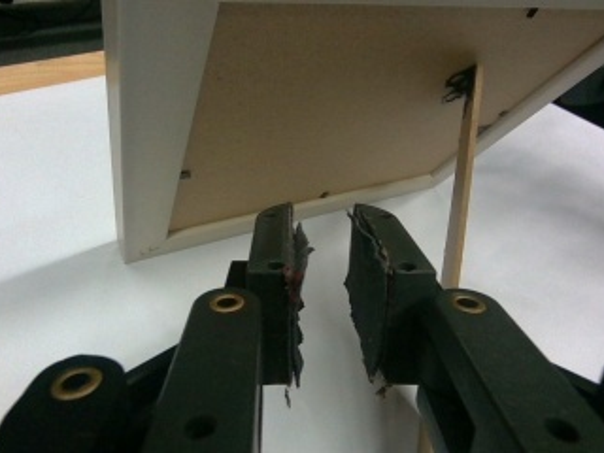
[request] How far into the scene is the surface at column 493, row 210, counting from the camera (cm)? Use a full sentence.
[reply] The camera is separated from the surface at column 493, row 210 by 34.4 cm.
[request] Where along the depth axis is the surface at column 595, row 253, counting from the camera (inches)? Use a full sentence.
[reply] From the viewpoint of this photo, the surface at column 595, row 253 is 13.1 in away.
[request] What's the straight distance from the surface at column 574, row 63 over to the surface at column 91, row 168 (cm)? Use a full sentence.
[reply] distance from the surface at column 574, row 63 to the surface at column 91, row 168 is roughly 30.3 cm
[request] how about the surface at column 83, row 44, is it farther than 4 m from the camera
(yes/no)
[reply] No.
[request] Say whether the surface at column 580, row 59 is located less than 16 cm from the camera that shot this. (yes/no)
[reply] No.
